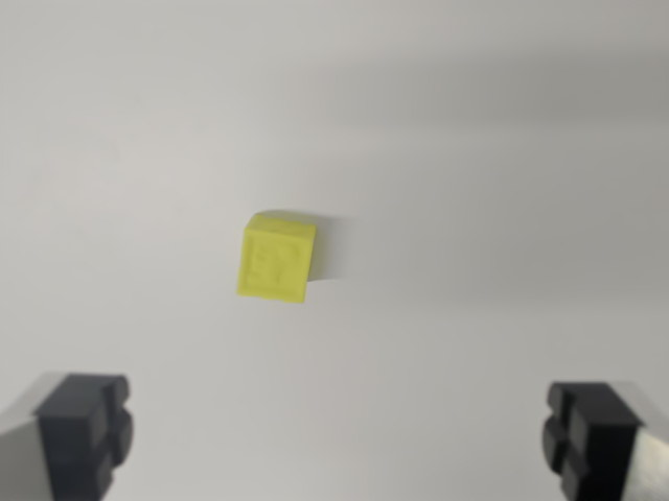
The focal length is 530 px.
Query: Report the point-to-point distance between point (297, 142) and point (527, 124). (Unit: m) Leave out the unit.
Result: 0.189
Query: Length of the straight line joining the white desk @ (490, 157) and the cube @ (276, 258)? (Unit: m) Leave out the unit.
Result: 0.196
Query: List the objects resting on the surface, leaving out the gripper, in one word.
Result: Block
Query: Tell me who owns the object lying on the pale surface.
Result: I can't tell who owns it from the photo.
Query: Depth to the white desk @ (490, 157), please. (Unit: m) Leave out the unit.
Result: 0.441
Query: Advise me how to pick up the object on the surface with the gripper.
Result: Grip opposite sides gently, then lift straight up.
Query: In the actual world, point (39, 189) is how far from point (294, 485)? (Unit: m) Leave out the unit.
Result: 0.356
